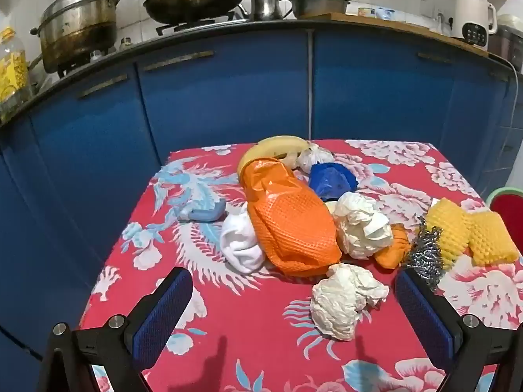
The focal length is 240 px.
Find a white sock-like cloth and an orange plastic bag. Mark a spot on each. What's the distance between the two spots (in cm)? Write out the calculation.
White sock-like cloth: pixel (241, 245), depth: about 22.1 cm
Orange plastic bag: pixel (294, 229), depth: about 20.4 cm
Difference across the image: about 5.3 cm
Depth difference = 22.1 - 20.4 = 1.7 cm
Distance = sqrt(difference across the image^2 + depth difference^2) = sqrt(5.3^2 + 1.7^2) = 5.6 cm
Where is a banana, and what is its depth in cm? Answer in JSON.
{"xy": [274, 149], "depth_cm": 39.5}
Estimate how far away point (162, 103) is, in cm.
43.9
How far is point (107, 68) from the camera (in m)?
0.345
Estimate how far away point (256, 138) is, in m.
0.555
